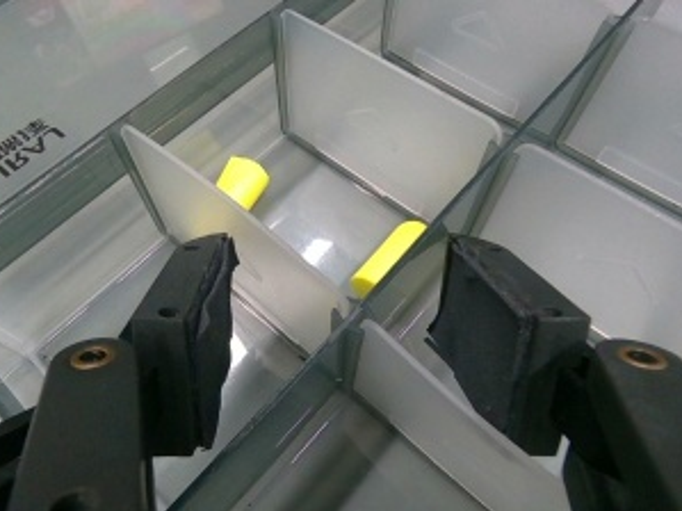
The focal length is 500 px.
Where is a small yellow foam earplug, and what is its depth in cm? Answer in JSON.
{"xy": [245, 176], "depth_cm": 13.2}
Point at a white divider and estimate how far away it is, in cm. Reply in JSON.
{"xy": [288, 290], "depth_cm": 9.2}
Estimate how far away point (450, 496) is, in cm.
10.5
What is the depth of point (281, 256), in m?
0.084
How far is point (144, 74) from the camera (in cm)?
16.8
